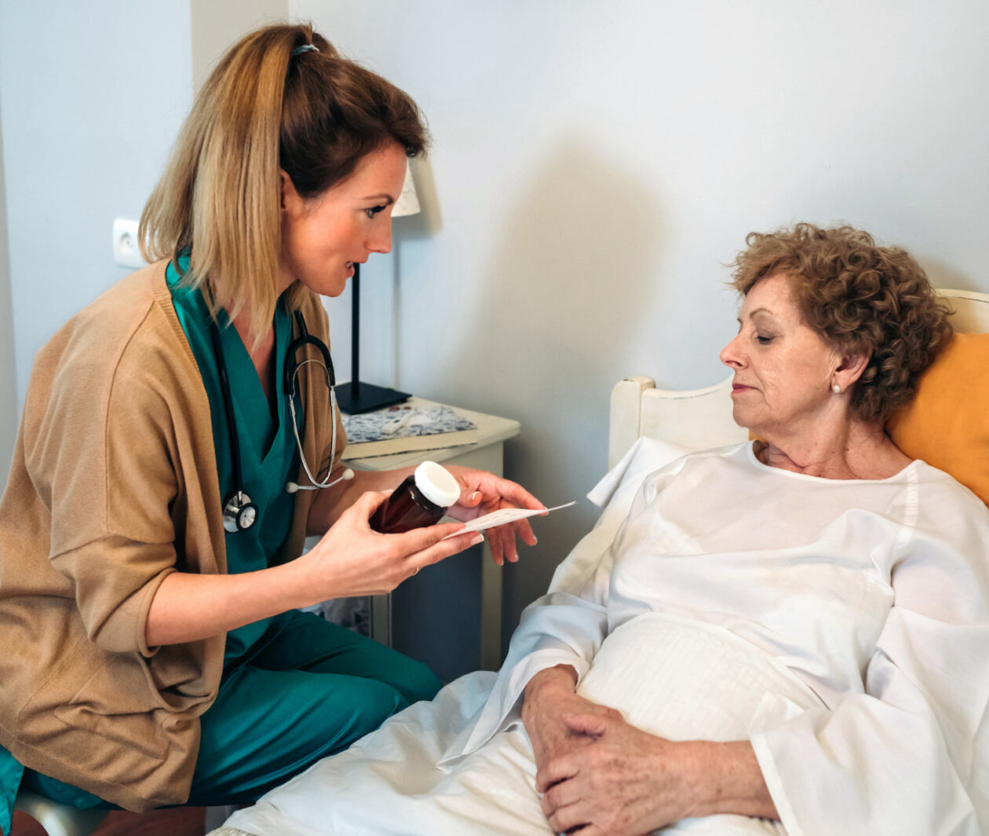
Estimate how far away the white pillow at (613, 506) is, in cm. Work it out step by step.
Edges: (661, 441), (547, 592)
Real span ≈ 32.6 cm
Span in pixels = √((661 - 547)² + (592 - 441)²) = 189 px
Focal length ≈ 900 px
Distance from the camera = focal length × real span / span in pixels = 900 × 32.6 / 189 = 155.2 cm
